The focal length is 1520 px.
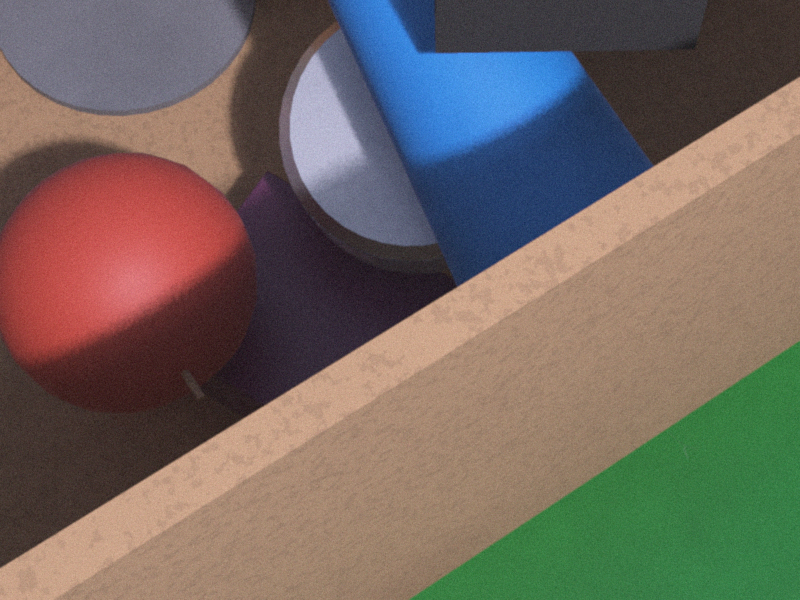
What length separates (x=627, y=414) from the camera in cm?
45.0

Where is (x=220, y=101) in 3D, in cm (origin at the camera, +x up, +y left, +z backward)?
(7.3, 6.6, -55.7)

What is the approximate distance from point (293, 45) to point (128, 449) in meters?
0.165

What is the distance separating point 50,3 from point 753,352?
0.942 feet

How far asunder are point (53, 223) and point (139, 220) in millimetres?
24

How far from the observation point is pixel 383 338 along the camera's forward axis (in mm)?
290

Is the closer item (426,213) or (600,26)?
(600,26)

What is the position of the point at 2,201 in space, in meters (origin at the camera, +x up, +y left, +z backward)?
(0.035, 0.142, -0.541)

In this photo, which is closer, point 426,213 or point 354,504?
point 354,504

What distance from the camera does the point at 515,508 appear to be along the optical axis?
469 mm

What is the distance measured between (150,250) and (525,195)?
10.4 centimetres

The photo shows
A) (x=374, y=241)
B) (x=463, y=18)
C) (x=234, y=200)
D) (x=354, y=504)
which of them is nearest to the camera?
(x=354, y=504)

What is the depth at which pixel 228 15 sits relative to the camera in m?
0.567

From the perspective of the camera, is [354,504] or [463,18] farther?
[463,18]

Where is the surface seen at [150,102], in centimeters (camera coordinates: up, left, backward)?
(7.2, 9.1, -55.2)

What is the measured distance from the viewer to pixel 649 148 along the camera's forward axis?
551mm

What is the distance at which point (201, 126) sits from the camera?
55.3 cm

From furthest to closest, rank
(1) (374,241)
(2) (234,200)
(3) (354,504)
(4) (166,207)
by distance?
1. (2) (234,200)
2. (1) (374,241)
3. (4) (166,207)
4. (3) (354,504)

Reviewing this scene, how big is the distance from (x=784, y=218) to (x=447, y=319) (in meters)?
0.110

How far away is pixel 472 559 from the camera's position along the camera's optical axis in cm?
49.6

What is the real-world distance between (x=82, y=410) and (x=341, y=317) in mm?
95

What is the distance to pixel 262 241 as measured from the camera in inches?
19.83

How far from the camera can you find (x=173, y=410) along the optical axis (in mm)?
512
